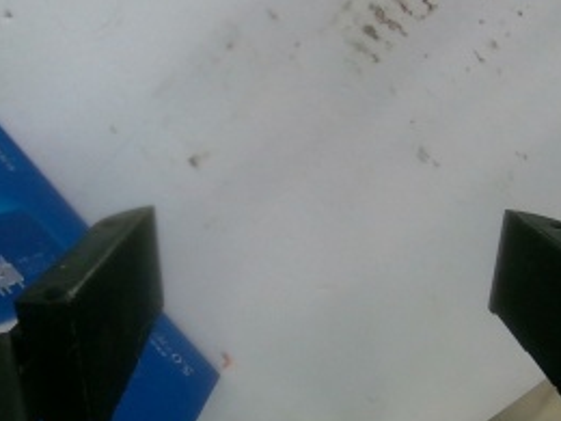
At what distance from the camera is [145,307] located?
9.5cm

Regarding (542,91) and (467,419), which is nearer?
(542,91)

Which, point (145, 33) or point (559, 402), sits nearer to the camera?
point (145, 33)

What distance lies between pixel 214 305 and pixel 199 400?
0.201 feet

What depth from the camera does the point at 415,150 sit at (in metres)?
0.29

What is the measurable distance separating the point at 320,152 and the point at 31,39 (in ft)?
0.66

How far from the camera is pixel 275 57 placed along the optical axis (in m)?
0.29

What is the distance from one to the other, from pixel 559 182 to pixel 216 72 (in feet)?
0.72

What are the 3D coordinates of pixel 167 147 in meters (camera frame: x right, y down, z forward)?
(-0.073, -0.040, 0.301)

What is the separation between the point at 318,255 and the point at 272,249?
0.097 feet

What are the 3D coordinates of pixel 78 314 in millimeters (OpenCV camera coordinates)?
(-30, 15, 69)

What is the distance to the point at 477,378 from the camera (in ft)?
0.99

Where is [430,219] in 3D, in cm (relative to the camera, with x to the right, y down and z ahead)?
(9.3, 0.5, 29.1)

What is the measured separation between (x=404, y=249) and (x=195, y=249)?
135mm

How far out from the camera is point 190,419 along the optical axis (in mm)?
254

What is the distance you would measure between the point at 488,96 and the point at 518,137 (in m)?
0.03

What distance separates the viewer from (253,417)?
318mm

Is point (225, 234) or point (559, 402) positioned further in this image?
point (559, 402)

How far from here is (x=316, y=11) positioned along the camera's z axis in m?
0.28

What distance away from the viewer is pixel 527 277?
9.2 cm

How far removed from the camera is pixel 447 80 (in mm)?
280

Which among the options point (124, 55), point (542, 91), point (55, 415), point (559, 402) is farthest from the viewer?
point (559, 402)

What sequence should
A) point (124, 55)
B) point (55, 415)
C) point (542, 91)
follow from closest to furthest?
point (55, 415) < point (542, 91) < point (124, 55)
